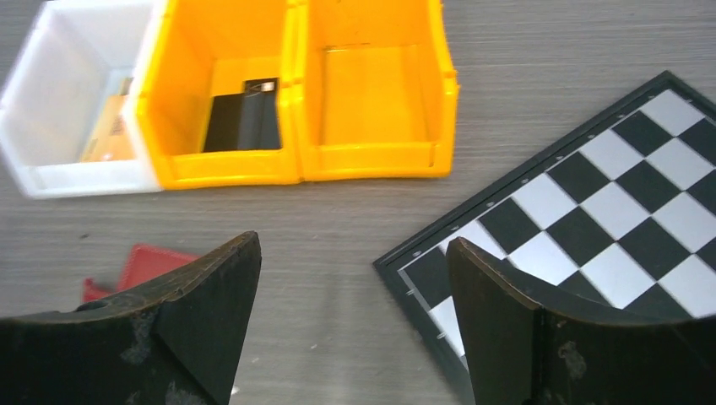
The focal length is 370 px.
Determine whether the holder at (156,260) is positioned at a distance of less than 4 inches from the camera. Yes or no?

No.

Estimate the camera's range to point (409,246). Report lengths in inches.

10.8

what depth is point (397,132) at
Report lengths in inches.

13.4

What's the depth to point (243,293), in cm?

12.6

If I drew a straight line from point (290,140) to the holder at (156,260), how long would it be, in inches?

5.5

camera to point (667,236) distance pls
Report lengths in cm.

26.3

